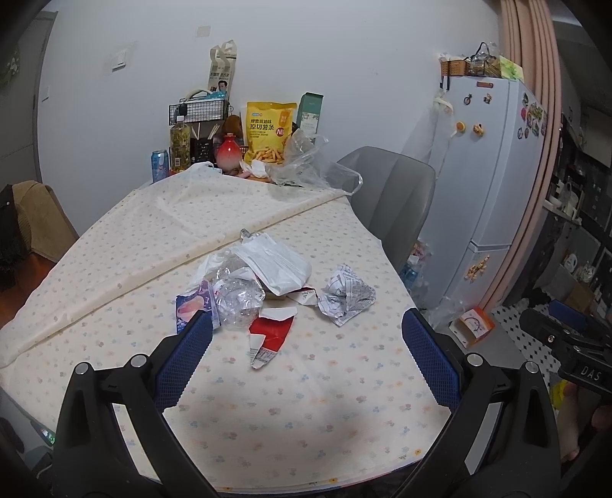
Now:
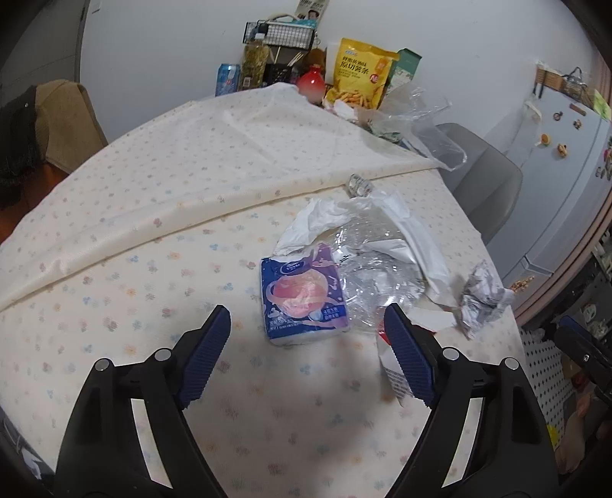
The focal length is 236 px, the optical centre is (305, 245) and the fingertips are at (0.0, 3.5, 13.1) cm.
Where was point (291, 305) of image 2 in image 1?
[187, 316]
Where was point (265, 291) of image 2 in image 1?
[176, 312]
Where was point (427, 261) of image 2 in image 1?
[270, 276]
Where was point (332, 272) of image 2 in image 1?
[207, 295]
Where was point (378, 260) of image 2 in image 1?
[236, 283]
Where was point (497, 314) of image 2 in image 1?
[356, 301]
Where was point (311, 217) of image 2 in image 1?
[207, 266]
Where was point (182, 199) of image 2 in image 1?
[130, 270]
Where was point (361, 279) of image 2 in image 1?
[230, 297]
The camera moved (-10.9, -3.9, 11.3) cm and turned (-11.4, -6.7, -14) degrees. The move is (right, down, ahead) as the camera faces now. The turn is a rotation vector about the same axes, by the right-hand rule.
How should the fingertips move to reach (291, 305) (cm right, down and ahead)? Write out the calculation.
Match in image 1: (187, 316)
Lens distortion: too large to triangulate
Depth by eye ≈ 15.0 cm
Right of the camera = (x - centre x) * depth / focal length = (291 - 305) * 15.0 / 236 = -0.9 cm
Down from the camera = (y - centre y) * depth / focal length = (305 - 245) * 15.0 / 236 = 3.8 cm
Offset = (right, down, depth) - fingertips = (-0.9, 3.8, 15.0) - (0.0, 3.5, 13.1) = (-0.9, 0.3, 1.9) cm
Between the fingers? no
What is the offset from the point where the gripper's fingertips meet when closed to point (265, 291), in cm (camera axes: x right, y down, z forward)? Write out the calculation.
Match in image 1: (176, 312)
Lens distortion: too large to triangulate
Depth by eye ≈ 16.1 cm
Right of the camera = (x - centre x) * depth / focal length = (265 - 305) * 16.1 / 236 = -2.7 cm
Down from the camera = (y - centre y) * depth / focal length = (291 - 245) * 16.1 / 236 = 3.1 cm
Offset = (right, down, depth) - fingertips = (-2.7, 3.1, 16.1) - (0.0, 3.5, 13.1) = (-2.7, -0.4, 3.0) cm
Between the fingers? no
